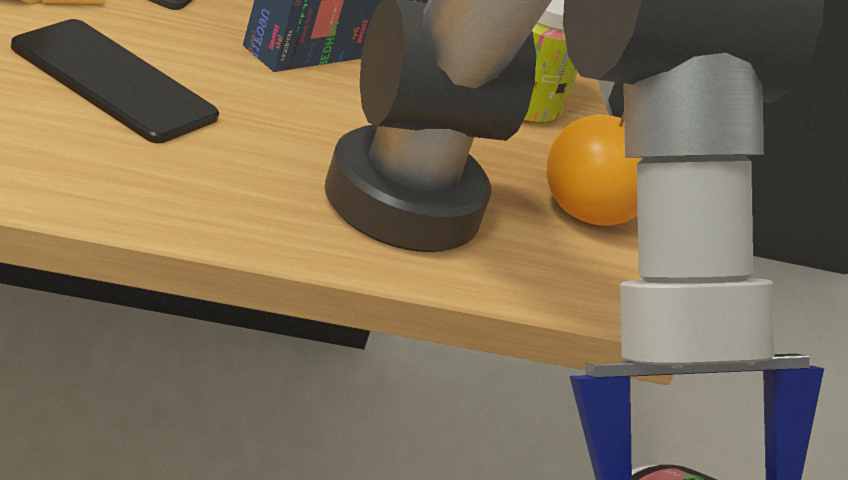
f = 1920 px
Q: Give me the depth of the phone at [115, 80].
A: I'd say 1.31 meters.
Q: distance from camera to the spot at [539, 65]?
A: I'd say 1.41 meters.
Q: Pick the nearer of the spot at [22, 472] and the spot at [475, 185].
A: The spot at [475, 185] is closest.
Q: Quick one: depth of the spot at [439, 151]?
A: Looks like 1.23 meters.
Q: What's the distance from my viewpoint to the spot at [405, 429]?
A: It's roughly 2.20 meters from the lens.
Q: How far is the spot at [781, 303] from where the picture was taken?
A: Depth: 2.68 meters.
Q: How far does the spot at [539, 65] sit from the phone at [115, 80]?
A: Estimated: 0.31 meters.
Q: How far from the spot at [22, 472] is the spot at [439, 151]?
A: It's about 0.89 meters.
